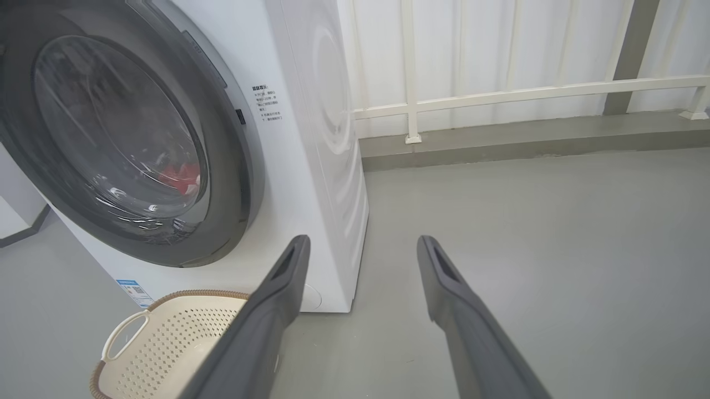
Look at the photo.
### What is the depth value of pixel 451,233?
Roughly 828 mm from the viewpoint.

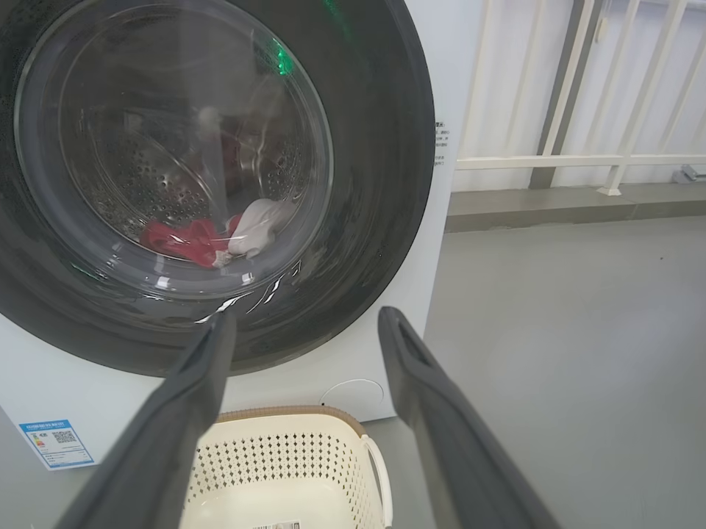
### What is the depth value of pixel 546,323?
Roughly 942 mm from the viewpoint.

